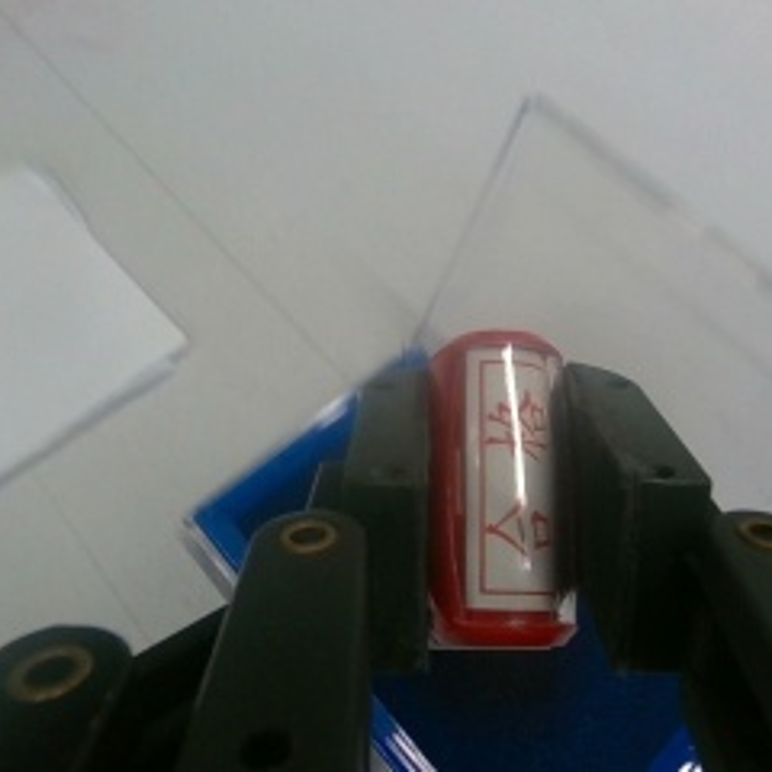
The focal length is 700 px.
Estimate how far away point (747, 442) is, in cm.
22.7
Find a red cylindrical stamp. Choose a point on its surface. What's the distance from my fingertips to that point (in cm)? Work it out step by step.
Where the fingertips would meet: at (487, 439), depth ≈ 11.2 cm
Red cylindrical stamp: at (496, 551), depth ≈ 9.1 cm
Ahead = object depth − fingertip depth = 9.1 − 11.2 = -2.1 cm
Right of the fingertips ≈ 0.0 cm
Down from the fingertips ≈ 1.3 cm
Straight-line distance = √(ahead² + right² + down²) = √((-2.1)² + 0.0² + 1.3²) = 2.5 cm
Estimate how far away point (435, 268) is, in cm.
25.1
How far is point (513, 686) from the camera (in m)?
0.174
